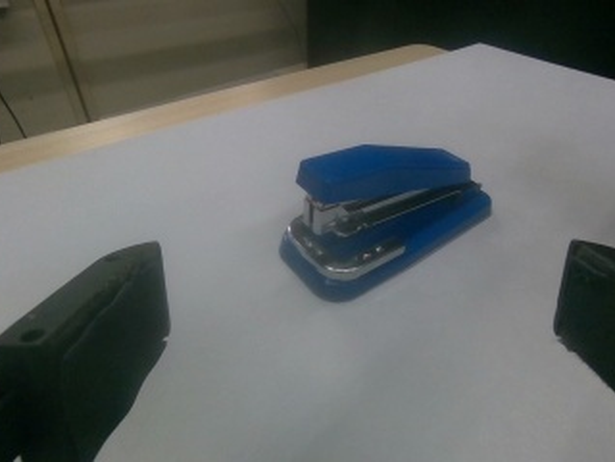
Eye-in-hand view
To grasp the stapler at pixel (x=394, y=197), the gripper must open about 2.8 in.
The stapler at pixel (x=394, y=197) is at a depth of 8.9 in.
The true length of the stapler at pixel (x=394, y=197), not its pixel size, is 4.6 in.
